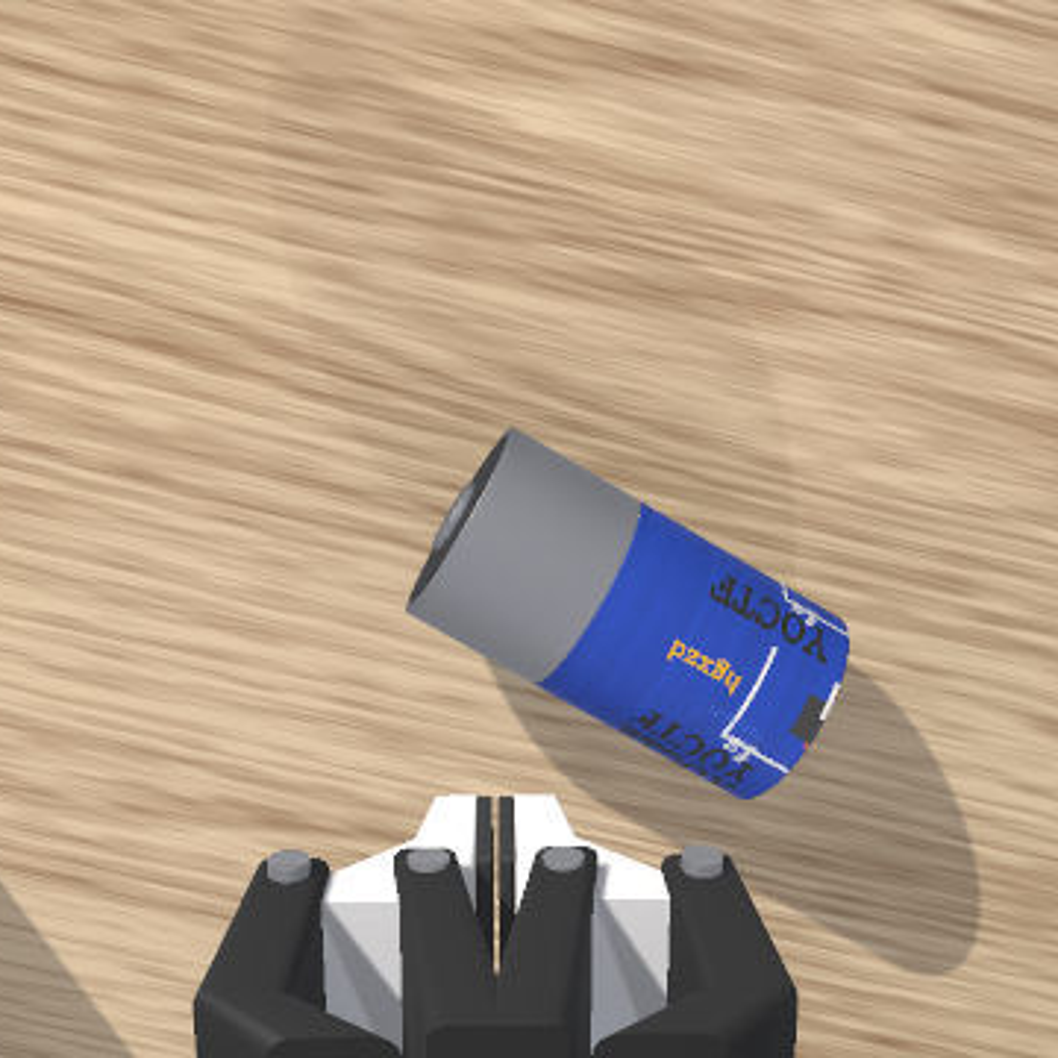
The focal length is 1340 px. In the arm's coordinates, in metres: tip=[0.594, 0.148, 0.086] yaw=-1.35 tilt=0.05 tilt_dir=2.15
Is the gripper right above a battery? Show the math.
Battery: pixel (633, 618)
Spot straight below the gripper: (512, 677)
Error right in the picture ~ 0.018 m
Error up in the picture ~ 0.023 m
Picture right, in the arm's axes = (cos(yaw), sin(yaw)) = (cos(-1.35), sin(-1.35)) = (0.219, -0.976)
Picture up, in the arm's axes = (-sin(yaw), cos(yaw)) = (0.976, 0.219)
Move = error right * picture right + error up * picture up = 0.018 * (0.219, -0.976) + 0.023 * (0.976, 0.219) = (0.026, -0.013) m
Target = tip + move = (0.594, 0.148) + (0.026, -0.013) = (0.620, 0.135) m
Distance to move = sqrt(0.026**2 + (-0.013)**2) = 0.029 m
Lined up (within 0.02 m)? 0.029 >= 0.02, so no
